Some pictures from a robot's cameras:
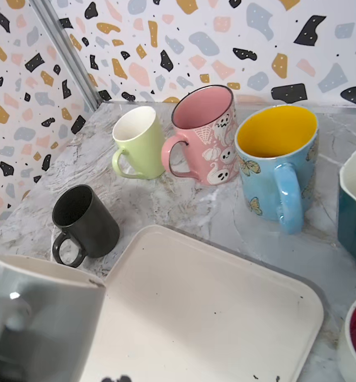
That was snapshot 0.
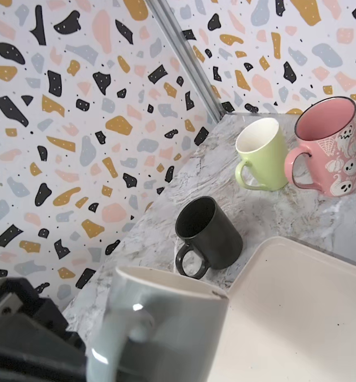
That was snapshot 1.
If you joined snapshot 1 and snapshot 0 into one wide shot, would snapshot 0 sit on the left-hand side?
no
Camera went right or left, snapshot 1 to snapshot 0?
right
